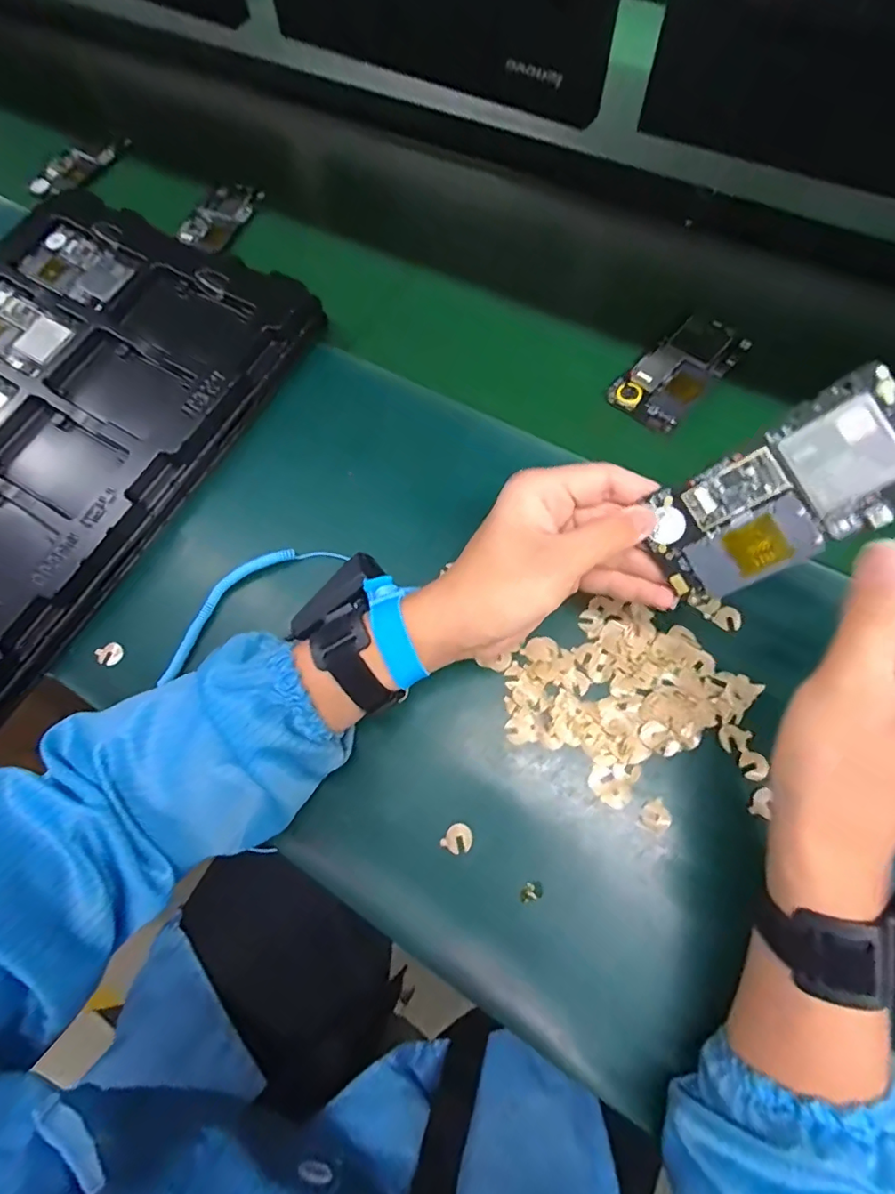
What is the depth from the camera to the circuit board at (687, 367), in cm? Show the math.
Edge pixels: (723, 323), (632, 417)
Actual span across the view ≈ 11.2 cm
Span in pixels = sqrt((723 - 632)^2 + (417 - 323)^2) = 131 px
Focal length ≈ 530 px
Distance = focal length * actual span / span in pixels = 530 * 11.2 / 131 = 45.3 cm
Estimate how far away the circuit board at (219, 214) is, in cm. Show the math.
Edge pixels: (245, 186), (195, 248)
Actual span across the view ≈ 8.6 cm
Span in pixels = sqrt((245 - 195)^2 + (248 - 186)^2) = 80 px
Distance = focal length * actual span / span in pixels = 530 * 8.6 / 80 = 57.0 cm
